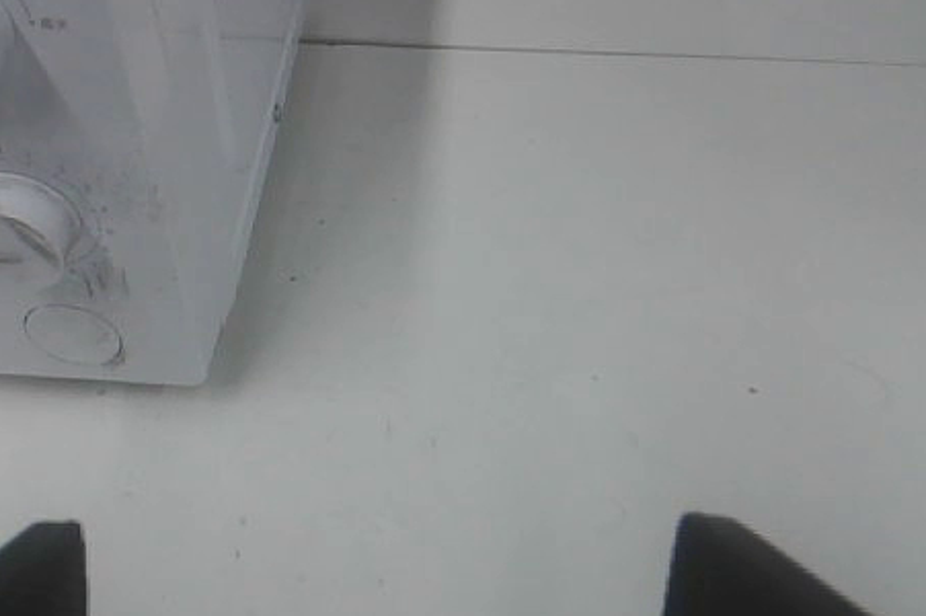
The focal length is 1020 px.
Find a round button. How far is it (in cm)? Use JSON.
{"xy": [72, 331], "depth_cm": 38.4}
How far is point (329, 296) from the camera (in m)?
0.459
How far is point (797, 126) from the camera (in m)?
0.528
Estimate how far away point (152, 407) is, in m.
0.422
